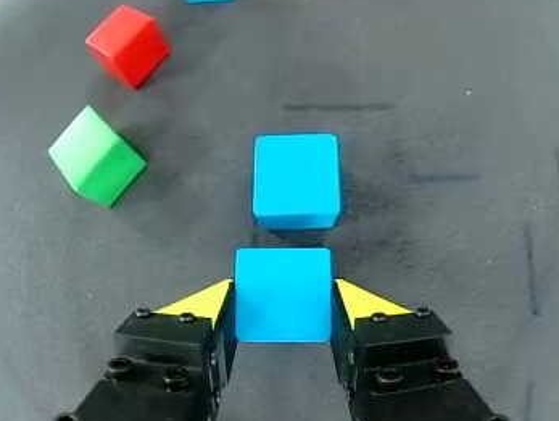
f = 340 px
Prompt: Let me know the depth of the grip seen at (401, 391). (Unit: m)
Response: approx. 0.062 meters

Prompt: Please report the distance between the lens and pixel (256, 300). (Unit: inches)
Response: approx. 4.0 inches

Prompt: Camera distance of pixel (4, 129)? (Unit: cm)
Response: approx. 17.1 centimeters

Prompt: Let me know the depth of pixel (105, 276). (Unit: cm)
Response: approx. 14.5 centimeters

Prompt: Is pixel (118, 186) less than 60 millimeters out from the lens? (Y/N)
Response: N

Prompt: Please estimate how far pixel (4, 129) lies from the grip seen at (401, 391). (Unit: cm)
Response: approx. 25.5 centimeters

